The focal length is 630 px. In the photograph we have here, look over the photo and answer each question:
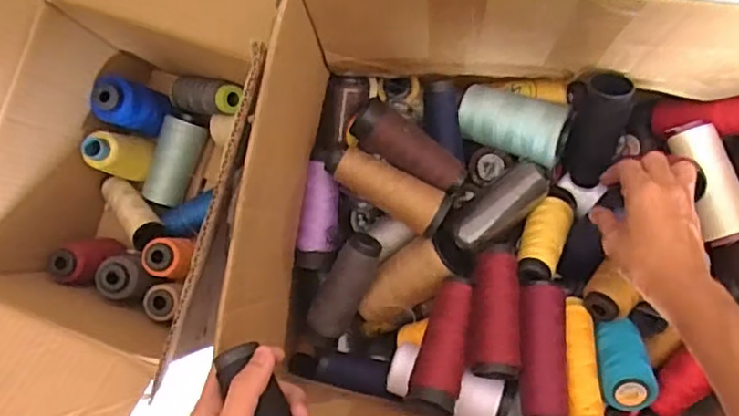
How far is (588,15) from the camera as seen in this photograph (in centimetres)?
47.3

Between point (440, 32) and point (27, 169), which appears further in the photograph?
point (27, 169)

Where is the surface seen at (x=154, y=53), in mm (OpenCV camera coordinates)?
(-236, -170, 696)

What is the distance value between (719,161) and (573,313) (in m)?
0.189

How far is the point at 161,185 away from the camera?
745mm

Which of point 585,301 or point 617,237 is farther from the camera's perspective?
point 585,301

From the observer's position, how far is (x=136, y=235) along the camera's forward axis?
2.273 ft

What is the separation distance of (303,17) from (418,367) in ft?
1.007

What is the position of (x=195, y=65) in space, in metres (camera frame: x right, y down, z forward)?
(-0.197, -0.162, 0.717)

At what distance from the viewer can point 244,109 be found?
17.89 inches

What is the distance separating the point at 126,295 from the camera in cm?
67.3

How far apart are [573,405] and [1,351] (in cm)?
48.0

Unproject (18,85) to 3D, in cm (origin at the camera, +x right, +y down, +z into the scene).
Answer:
(-32.3, -11.3, 58.1)

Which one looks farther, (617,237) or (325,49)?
(325,49)

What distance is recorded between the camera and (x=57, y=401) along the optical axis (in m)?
0.521

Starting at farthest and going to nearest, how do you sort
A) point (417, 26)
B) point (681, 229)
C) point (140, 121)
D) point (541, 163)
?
point (140, 121), point (541, 163), point (417, 26), point (681, 229)

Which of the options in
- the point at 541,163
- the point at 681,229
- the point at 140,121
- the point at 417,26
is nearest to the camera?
the point at 681,229

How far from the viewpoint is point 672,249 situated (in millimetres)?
460

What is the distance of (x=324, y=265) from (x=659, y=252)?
1.020 feet

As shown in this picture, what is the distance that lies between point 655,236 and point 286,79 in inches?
12.07

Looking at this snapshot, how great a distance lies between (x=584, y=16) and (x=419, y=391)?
1.076 ft

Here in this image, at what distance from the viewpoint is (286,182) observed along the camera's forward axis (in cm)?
57.1

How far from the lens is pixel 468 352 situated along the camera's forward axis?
54.3 cm
